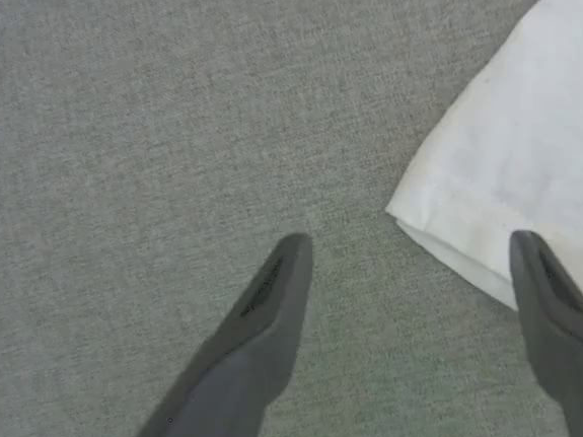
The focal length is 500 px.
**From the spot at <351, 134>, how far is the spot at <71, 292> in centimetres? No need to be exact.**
About 10 cm

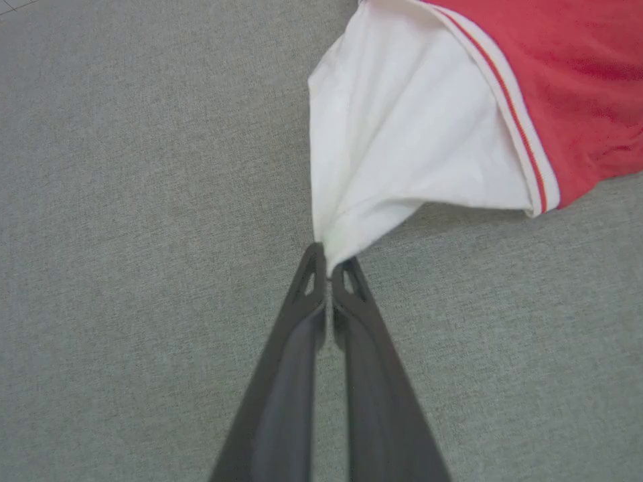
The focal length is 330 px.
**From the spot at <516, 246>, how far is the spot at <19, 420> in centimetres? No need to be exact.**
About 30 cm

